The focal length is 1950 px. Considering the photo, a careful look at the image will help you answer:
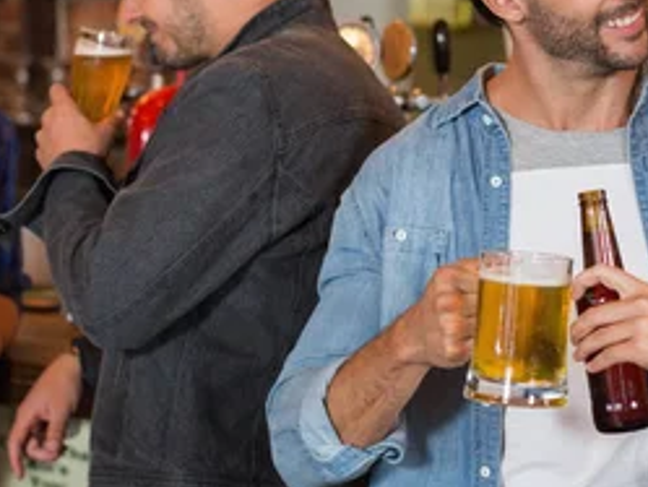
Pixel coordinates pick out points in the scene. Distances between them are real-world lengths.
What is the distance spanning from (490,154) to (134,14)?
27.9 inches

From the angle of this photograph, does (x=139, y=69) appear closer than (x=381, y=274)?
No

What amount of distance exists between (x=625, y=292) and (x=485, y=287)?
4.9 inches

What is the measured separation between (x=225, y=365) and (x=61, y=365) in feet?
1.88

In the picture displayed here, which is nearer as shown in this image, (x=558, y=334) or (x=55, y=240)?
(x=558, y=334)

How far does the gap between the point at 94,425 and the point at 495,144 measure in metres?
0.67

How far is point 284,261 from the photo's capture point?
227 cm

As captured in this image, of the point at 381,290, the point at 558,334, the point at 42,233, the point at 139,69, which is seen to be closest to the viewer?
the point at 558,334

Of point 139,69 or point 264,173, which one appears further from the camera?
point 139,69

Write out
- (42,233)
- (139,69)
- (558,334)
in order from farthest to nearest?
(139,69)
(42,233)
(558,334)

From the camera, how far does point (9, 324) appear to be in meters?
3.01

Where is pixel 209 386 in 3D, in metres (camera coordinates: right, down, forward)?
(-0.13, 0.17, 2.27)

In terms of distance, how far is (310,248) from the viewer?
2280 millimetres

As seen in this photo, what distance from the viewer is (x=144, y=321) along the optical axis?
2185mm

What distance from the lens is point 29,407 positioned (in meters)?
2.74

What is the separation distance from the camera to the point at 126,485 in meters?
2.28

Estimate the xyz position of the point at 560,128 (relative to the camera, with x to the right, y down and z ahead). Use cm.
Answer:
(24, -12, 200)

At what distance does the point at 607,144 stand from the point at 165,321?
548 millimetres

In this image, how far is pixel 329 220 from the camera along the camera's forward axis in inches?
89.6

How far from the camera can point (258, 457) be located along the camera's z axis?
2265 millimetres

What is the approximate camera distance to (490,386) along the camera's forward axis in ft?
5.50

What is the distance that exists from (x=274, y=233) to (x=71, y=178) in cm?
28

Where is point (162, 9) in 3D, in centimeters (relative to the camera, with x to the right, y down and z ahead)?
(-20, -29, 241)
